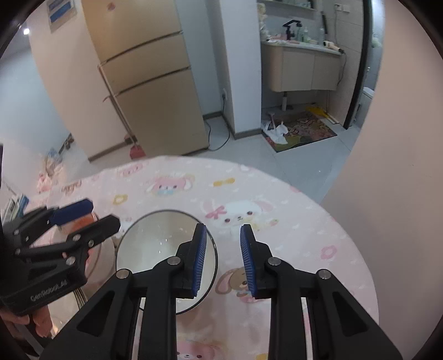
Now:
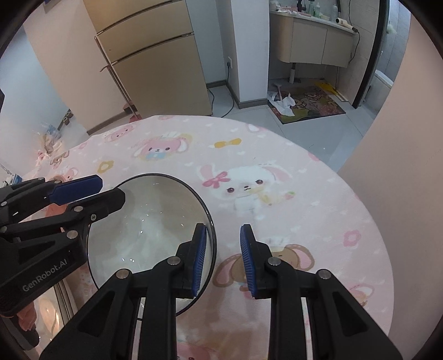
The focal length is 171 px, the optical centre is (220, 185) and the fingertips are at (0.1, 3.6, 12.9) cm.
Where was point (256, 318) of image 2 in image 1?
[255, 321]
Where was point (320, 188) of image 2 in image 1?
[300, 214]
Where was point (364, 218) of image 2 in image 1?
[340, 235]
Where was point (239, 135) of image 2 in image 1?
[233, 175]
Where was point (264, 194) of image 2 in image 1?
[254, 223]
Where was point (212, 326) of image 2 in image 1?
[215, 328]
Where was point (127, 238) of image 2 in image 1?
[142, 264]
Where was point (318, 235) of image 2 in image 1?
[298, 251]
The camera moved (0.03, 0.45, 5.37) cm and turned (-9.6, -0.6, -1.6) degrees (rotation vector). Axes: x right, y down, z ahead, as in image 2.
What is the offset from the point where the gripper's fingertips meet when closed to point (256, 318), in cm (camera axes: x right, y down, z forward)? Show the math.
Same point in image 1: (255, 321)
Lens distortion: too large to triangulate
Estimated depth: about 12.0 cm
Right of the camera: about 3.3 cm
Down from the camera: about 12.4 cm
From the fingertips = (right, down, depth) - fingertips = (3.3, 12.4, 12.0) - (0.1, 3.6, 12.9) = (3.2, 8.8, -0.9) cm
Between the fingers? no
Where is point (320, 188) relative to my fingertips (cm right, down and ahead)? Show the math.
Same point in image 1: (300, 214)
Lens distortion: too large to triangulate
Estimated depth: about 17.2 cm
Right of the camera: about 11.5 cm
Down from the camera: about 0.4 cm
From the fingertips = (right, down, depth) - fingertips = (11.5, 0.4, 17.2) - (0.1, 3.6, 12.9) = (11.4, -3.2, 4.3) cm
Between the fingers? no
